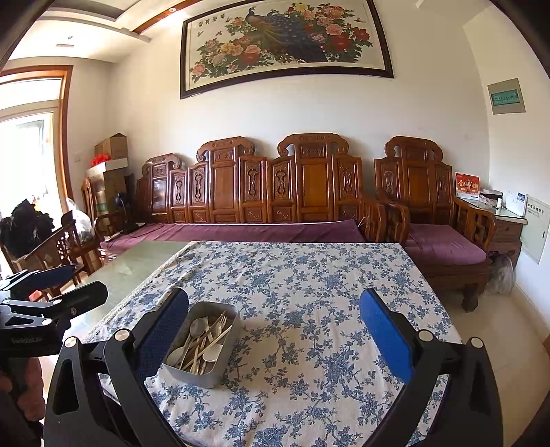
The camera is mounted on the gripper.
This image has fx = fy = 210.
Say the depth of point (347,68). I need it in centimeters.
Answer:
117.6 cm.
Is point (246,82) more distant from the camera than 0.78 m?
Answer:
Yep.
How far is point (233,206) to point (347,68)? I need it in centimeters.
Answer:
143.3 cm.
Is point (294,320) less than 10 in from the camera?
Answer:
Nope.
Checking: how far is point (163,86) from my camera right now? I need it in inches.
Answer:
59.4 in.
